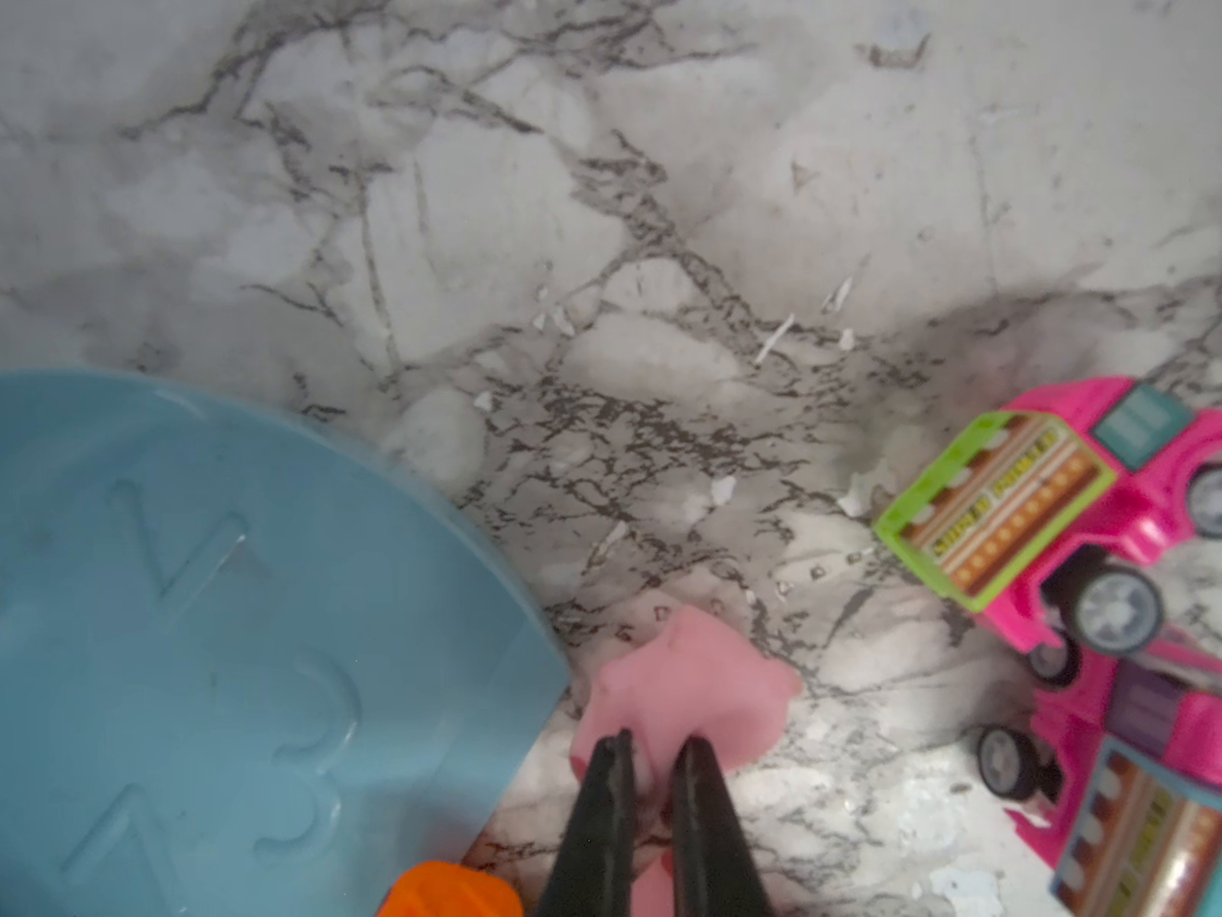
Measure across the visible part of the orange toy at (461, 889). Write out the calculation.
Real span: about 2.5 cm
Edge pixels: (391, 889), (512, 889)
Span in the image = 512 - 391 = 121 px
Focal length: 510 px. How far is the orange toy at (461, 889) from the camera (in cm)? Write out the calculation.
Depth = focal length * real span / span in the image = 510 * 2.5 / 121 = 10.5 cm
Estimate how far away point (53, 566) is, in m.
0.11
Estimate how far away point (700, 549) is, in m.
0.11
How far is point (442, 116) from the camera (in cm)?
10.0
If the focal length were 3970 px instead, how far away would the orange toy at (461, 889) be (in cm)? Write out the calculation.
Depth = focal length * real span / span in the image = 3970 * 2.5 / 121 = 82.0 cm
